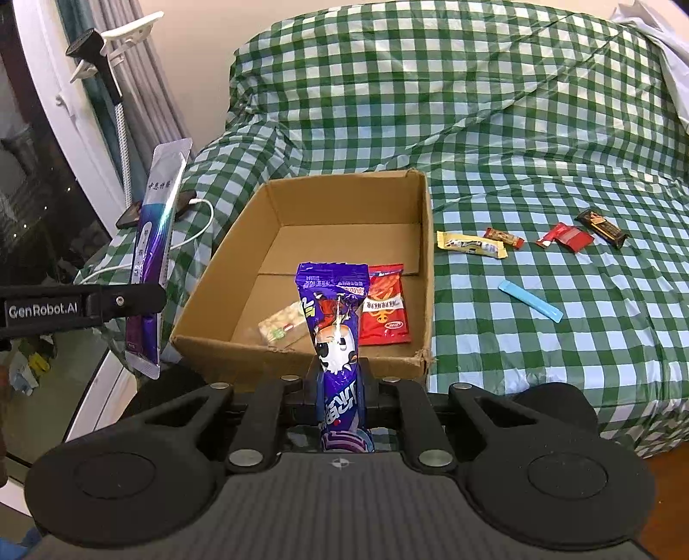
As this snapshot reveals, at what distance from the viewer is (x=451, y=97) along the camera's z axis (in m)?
0.63

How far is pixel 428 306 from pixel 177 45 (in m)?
1.17

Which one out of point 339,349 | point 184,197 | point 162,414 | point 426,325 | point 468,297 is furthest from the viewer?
point 184,197

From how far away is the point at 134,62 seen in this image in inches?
26.75

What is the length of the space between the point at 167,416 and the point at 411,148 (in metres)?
0.71

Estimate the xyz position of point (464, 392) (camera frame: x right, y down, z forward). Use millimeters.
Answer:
(35, 30, 84)

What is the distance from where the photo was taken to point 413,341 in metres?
0.38

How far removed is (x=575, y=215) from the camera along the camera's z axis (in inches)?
20.06

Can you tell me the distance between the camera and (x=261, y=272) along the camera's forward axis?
517 millimetres

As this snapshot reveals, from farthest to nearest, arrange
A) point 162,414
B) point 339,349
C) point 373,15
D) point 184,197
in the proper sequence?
point 373,15
point 184,197
point 339,349
point 162,414

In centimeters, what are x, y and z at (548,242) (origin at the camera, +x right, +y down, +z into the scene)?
(36.4, -8.0, 47.8)

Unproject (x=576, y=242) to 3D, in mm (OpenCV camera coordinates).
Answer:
(419, -81, 457)

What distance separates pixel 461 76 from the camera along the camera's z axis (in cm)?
59.3

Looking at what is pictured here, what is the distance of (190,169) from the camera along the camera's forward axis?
23.22 inches

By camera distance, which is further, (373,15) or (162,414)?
(373,15)

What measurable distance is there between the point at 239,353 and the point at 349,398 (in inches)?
8.73

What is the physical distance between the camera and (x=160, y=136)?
34.39 inches

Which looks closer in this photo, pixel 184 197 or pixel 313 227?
pixel 184 197

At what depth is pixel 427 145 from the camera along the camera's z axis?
0.66 meters

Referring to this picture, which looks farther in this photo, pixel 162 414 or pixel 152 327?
pixel 152 327

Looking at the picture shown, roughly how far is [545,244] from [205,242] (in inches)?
22.64

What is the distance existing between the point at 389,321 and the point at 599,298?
0.34 meters

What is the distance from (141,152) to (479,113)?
0.95m
